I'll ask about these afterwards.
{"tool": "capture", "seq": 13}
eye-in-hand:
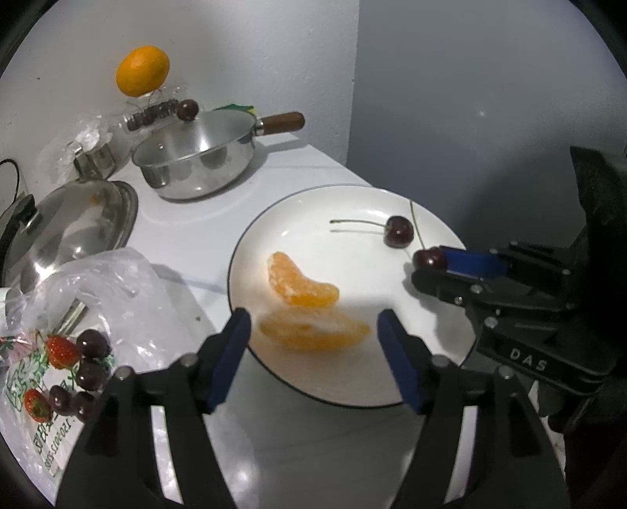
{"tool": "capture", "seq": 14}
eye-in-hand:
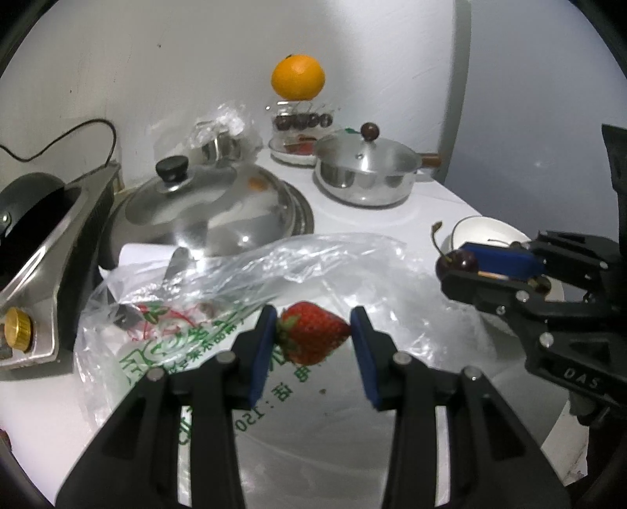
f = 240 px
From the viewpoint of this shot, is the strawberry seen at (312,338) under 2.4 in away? No.
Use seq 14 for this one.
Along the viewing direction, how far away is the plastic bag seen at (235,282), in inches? 6.8 in.
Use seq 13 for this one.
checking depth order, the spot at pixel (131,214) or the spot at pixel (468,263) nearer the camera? The spot at pixel (468,263).
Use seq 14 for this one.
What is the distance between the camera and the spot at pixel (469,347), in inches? 7.0 in.
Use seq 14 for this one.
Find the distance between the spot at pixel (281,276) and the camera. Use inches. 7.0 in.
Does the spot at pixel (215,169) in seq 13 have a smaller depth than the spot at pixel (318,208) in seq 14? Yes.
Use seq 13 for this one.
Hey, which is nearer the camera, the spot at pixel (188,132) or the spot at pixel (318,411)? The spot at pixel (318,411).
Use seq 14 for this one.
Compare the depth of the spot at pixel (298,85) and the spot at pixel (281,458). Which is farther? The spot at pixel (298,85).
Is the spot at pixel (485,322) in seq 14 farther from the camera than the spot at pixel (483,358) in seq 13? Yes.
